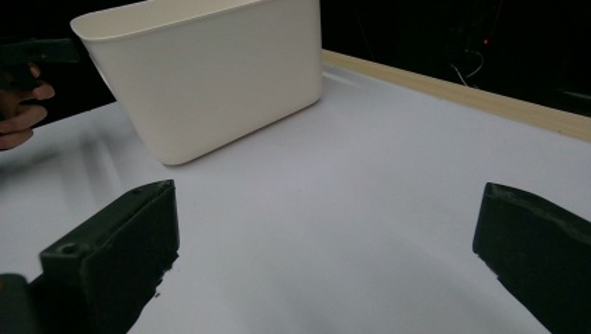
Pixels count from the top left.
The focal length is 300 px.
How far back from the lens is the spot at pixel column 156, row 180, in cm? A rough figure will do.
Approximately 34 centimetres.
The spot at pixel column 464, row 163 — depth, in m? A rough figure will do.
Approximately 0.29 metres.
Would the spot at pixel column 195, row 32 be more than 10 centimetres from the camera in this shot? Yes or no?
Yes.
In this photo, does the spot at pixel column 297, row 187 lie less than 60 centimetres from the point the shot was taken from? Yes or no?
Yes.
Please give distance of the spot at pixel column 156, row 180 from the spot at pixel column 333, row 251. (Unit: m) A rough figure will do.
Approximately 0.22 metres.
